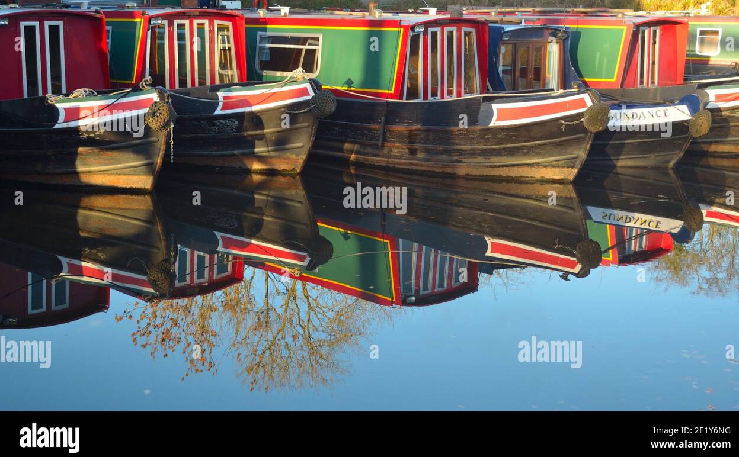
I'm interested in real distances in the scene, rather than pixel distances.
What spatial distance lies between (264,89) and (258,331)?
4764 mm

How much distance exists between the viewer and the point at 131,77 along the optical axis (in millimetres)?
12647

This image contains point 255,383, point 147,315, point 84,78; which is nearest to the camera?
point 255,383

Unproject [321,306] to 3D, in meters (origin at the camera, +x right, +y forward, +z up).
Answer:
(-0.38, 7.70, -0.62)

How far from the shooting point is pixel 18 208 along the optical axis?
1024cm

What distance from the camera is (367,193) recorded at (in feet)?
37.1

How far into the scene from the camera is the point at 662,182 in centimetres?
1201

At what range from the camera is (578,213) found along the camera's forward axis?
10.4 m

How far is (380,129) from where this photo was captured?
40.0 ft

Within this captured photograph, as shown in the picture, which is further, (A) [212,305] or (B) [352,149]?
(B) [352,149]

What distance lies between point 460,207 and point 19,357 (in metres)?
5.42

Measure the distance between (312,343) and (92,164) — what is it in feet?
16.3

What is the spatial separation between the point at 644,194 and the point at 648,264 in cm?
270

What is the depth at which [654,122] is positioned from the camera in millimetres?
11883

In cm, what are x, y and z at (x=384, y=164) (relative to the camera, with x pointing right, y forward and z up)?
(20, 1257, 83)

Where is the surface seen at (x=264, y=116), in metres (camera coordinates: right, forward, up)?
(-1.24, 11.40, 1.33)

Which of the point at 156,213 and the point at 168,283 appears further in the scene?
the point at 156,213

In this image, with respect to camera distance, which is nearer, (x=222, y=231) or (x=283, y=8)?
(x=222, y=231)

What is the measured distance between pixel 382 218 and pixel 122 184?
3.05m

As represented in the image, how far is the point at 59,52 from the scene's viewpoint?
11.7 meters

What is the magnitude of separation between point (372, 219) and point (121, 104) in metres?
3.02

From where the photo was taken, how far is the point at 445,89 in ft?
42.0

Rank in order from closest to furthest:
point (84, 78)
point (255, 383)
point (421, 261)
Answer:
point (255, 383) < point (421, 261) < point (84, 78)
